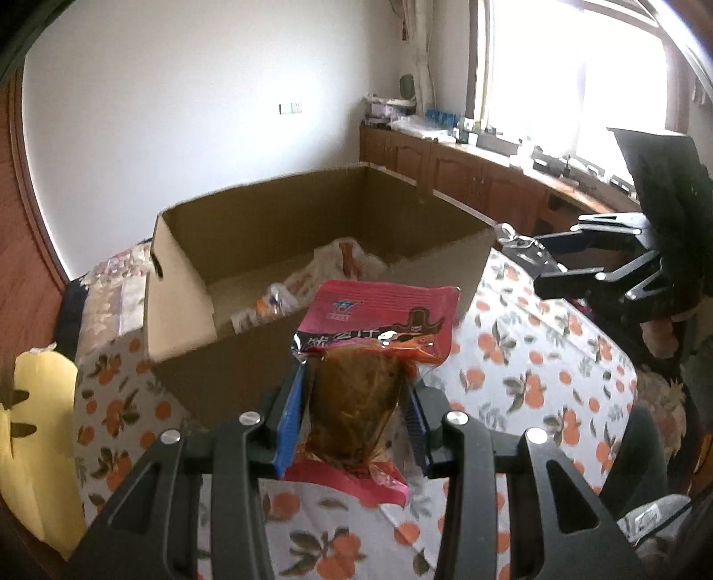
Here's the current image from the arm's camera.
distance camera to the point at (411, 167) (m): 1.701
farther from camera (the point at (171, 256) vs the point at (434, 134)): point at (434, 134)
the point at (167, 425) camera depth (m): 0.193
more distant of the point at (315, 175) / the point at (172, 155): point at (172, 155)
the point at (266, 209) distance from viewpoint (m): 0.334
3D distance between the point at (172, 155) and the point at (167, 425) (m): 1.796
